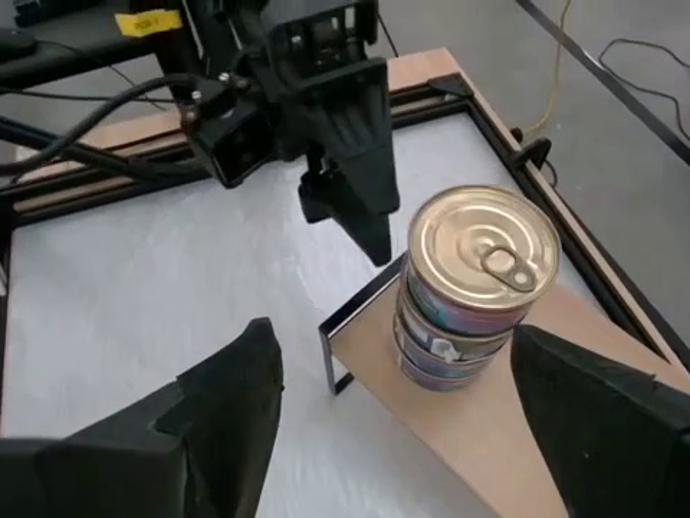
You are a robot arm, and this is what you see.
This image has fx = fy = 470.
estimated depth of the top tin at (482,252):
245 mm
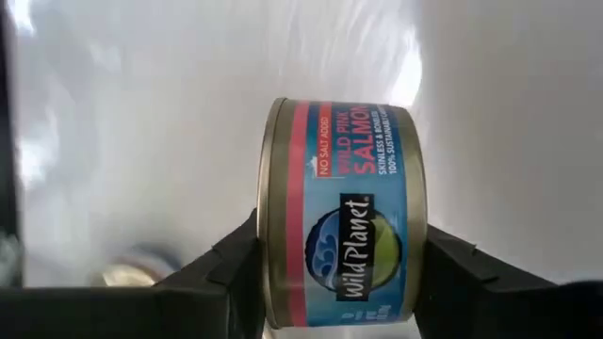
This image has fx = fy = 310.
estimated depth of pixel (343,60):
256 mm
